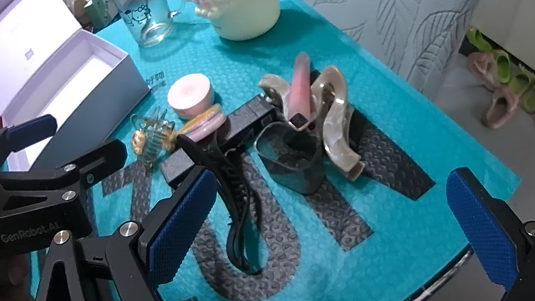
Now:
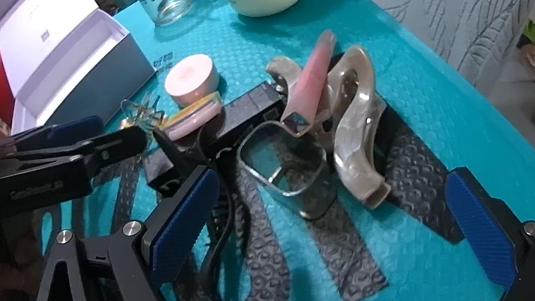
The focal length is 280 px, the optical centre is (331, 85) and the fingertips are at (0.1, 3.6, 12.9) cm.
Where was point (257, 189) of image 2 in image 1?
[263, 178]
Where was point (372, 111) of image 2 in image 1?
[346, 112]
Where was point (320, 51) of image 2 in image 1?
[302, 70]
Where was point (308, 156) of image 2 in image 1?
[301, 148]
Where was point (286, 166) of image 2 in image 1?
[283, 158]
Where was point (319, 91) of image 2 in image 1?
[308, 99]
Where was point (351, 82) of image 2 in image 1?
[328, 93]
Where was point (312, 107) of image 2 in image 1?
[308, 110]
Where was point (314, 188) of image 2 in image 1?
[313, 168]
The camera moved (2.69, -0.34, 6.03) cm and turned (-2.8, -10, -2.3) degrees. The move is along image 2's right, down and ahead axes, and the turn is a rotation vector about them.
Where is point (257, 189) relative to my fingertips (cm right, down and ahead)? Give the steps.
Same point in image 1: (263, 178)
Lens distortion: small
With the camera's turn undone = (263, 178) rotated by (2.8, 10, 2.3) degrees = (311, 159)
Disparity in x = 311 - 257 = 54 px
Pixels from centre = 311 - 331 = -20 px
Depth = (focal length * move right - pixels from centre * move ahead) / disparity = (280 * 2.69 - (-20) * 6.03) / 54 = (753.2 - (-120.6)) / 54 = 873.8 / 54 = 16.2 cm
Right of the camera ~ -4.6 cm
Down from the camera ~ 6.5 cm
From the fingertips = (right, down, depth) - fingertips = (-4.6, 6.5, 16.2) - (0.1, 3.6, 12.9) = (-4.7, 2.9, 3.3) cm
Between the fingers? no
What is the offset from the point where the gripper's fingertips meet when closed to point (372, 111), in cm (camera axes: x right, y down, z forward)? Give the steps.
Same point in image 1: (346, 112)
Lens distortion: small
With the camera's turn undone = (346, 112) rotated by (2.8, 10, 2.3) degrees = (395, 100)
Disparity in x = 395 - 372 = 23 px
Pixels from centre = 395 - 331 = 64 px
Depth = (focal length * move right - pixels from centre * move ahead) / disparity = (280 * 2.69 - 64 * 6.03) / 23 = (753.2 - 385.92) / 23 = 367.28 / 23 = 16.0 cm
Right of the camera = (x - centre x) * depth / focal length = (372 - 331) * 16.0 / 280 = 2.3 cm
Down from the camera = (y - centre y) * depth / focal length = (111 - 85) * 16.0 / 280 = 1.5 cm
From the fingertips = (right, down, depth) - fingertips = (2.3, 1.5, 16.0) - (0.1, 3.6, 12.9) = (2.2, -2.1, 3.1) cm
Between the fingers? no
